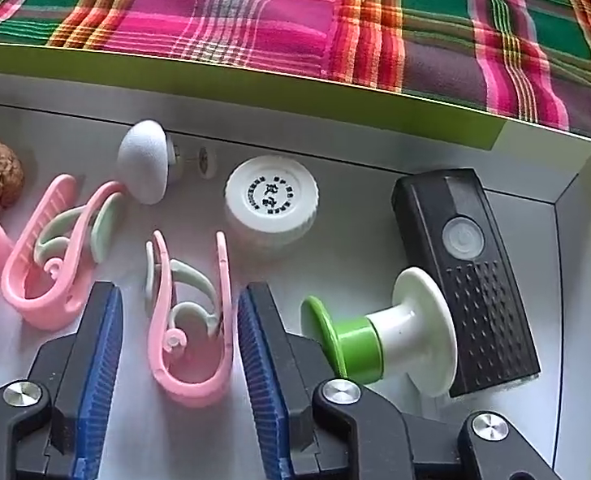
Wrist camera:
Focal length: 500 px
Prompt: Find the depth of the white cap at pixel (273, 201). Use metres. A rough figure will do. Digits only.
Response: 0.14

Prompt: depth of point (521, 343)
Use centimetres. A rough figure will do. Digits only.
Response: 12

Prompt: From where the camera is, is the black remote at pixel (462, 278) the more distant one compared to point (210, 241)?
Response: no

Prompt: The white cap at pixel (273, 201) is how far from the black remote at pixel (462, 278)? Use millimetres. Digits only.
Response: 56

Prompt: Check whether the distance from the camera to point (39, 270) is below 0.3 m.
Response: yes

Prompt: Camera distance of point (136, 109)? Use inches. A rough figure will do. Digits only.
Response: 6

